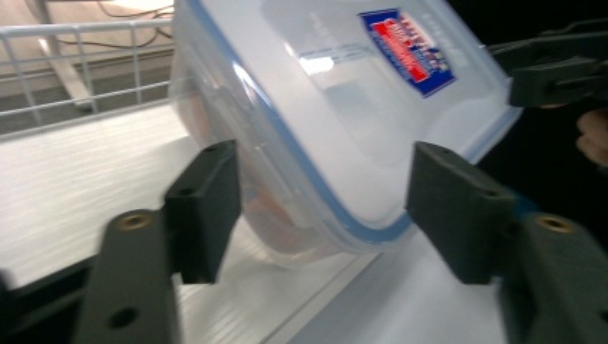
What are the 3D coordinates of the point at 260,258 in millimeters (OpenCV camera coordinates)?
(-49, 97, 350)

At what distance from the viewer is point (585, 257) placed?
6.3 centimetres

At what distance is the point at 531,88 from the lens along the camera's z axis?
0.587 feet

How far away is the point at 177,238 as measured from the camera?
0.08 metres

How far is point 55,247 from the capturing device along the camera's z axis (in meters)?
0.30

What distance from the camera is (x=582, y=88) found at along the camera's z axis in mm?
177

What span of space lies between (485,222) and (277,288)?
11.28 inches

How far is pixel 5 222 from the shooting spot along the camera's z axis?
0.30 meters

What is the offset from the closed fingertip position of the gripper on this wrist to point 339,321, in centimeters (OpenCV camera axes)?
(3.4, 17.0, 23.5)

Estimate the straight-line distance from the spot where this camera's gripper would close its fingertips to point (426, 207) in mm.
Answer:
42

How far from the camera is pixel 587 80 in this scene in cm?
17.6

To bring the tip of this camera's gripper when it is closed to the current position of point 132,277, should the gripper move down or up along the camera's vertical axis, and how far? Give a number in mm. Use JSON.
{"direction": "down", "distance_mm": 25}

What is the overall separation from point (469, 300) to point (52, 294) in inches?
18.21

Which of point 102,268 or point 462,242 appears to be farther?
point 462,242

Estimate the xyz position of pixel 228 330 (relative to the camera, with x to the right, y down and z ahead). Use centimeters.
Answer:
(-7.2, 15.0, 29.4)

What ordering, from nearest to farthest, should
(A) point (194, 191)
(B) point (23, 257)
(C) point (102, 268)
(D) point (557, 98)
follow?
(C) point (102, 268)
(A) point (194, 191)
(D) point (557, 98)
(B) point (23, 257)

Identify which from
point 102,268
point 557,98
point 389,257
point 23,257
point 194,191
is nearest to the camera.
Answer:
point 102,268

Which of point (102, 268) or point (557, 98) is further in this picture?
point (557, 98)

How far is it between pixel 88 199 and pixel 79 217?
0.87 inches

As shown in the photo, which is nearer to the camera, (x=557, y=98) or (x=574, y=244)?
(x=574, y=244)

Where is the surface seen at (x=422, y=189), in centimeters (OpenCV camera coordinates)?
(4.3, 0.6, 11.3)

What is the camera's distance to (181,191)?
0.08 metres

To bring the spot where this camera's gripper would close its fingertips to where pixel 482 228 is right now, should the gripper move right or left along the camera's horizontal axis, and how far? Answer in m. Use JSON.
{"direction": "right", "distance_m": 0.042}

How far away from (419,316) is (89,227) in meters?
0.39

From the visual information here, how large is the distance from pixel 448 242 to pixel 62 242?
0.36m

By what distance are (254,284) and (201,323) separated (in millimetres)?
63

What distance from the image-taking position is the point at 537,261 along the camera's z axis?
6.4 centimetres
